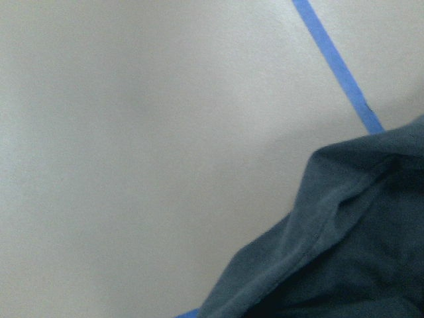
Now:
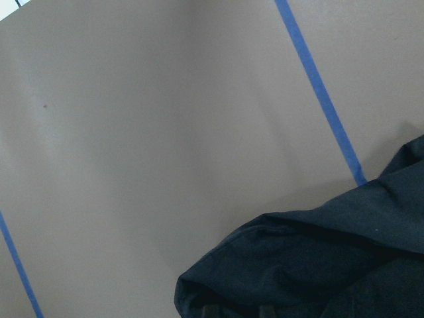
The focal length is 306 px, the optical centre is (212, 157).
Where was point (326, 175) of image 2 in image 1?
[316, 107]
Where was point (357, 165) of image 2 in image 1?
[356, 92]
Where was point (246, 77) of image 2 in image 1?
out of view
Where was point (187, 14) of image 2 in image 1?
out of view
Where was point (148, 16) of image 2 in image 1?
out of view
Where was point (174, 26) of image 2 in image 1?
out of view
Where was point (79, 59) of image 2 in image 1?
out of view
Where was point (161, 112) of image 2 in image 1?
[103, 43]
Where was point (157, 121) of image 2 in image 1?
[97, 54]
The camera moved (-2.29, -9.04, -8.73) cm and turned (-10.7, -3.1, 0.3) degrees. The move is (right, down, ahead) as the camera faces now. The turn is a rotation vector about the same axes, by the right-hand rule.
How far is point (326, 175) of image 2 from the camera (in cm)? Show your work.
Match in image 1: (316, 107)
Lens distortion: small
With the camera's turn undone = (316, 107) rotated by (10.7, 3.1, -0.3) degrees = (340, 43)
Shift in y = 43 - 175 = -132 px
Pixels from centre = 43 - 157 = -114 px
Depth = (focal length × move down - pixels from centre × move ahead) / shift = (306 × (-9.04) - (-114) × (-8.73)) / (-132) = (-2766.24 - 995.22) / (-132) = -3761.46 / (-132) = 28.5 cm
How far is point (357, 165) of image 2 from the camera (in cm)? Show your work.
Match in image 1: (356, 92)
Lens distortion: small
With the camera's turn undone = (356, 92) rotated by (10.7, 3.1, -0.3) degrees = (386, 25)
Shift in y = 25 - 165 = -140 px
Pixels from centre = 25 - 157 = -132 px
Depth = (focal length × move down - pixels from centre × move ahead) / shift = (306 × (-9.04) - (-132) × (-8.73)) / (-140) = (-2766.24 - 1152.36) / (-140) = -3918.6 / (-140) = 28.0 cm
